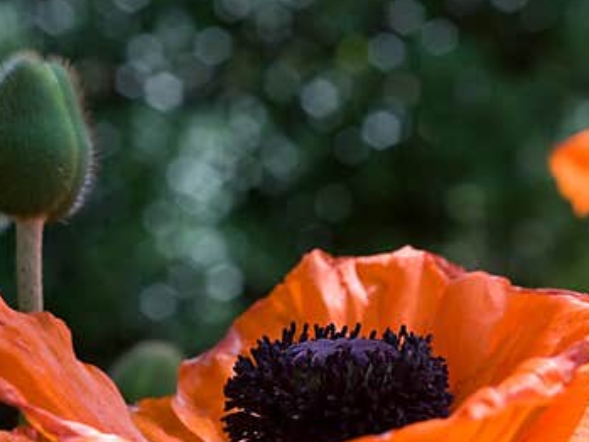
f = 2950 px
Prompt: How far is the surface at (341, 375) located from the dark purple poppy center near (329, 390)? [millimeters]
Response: Approximately 4 mm.

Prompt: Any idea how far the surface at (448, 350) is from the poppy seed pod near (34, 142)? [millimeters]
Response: Roughly 90 mm.

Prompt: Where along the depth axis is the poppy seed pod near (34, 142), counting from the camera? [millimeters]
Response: 543 mm.

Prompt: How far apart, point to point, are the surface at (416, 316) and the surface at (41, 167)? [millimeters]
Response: approx 75 mm

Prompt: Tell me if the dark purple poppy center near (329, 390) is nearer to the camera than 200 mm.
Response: No.

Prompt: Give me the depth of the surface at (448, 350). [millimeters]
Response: 520 mm, roughly.

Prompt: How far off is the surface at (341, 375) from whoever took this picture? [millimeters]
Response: The surface at (341, 375) sits about 498 mm away.

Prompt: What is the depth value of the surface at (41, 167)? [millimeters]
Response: Around 543 mm.

